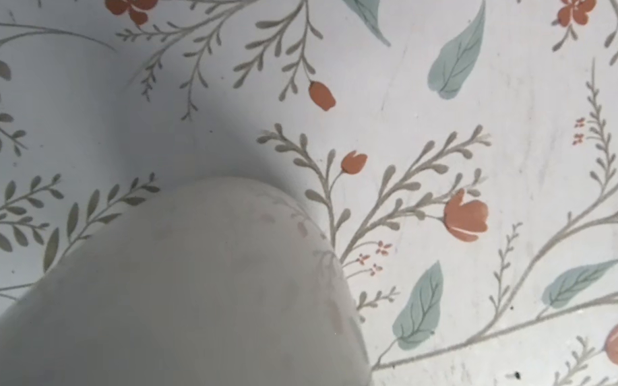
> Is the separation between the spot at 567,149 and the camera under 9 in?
yes
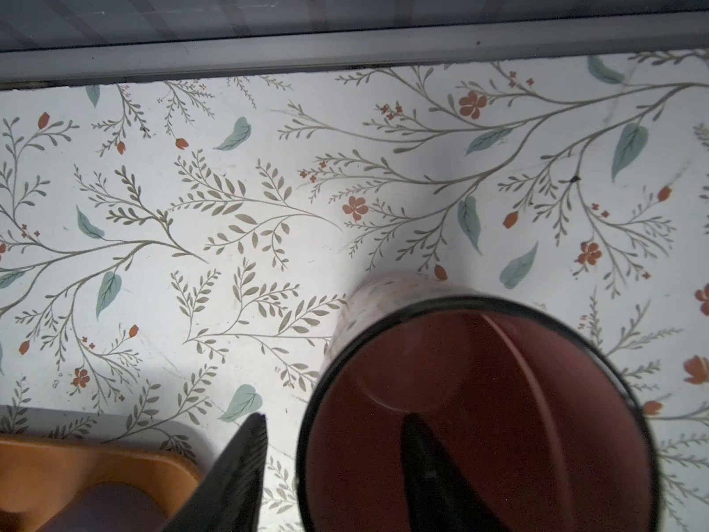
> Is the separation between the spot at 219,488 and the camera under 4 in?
yes
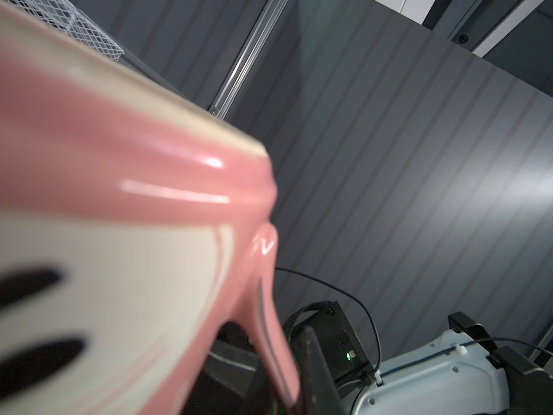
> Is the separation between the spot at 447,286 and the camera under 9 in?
no
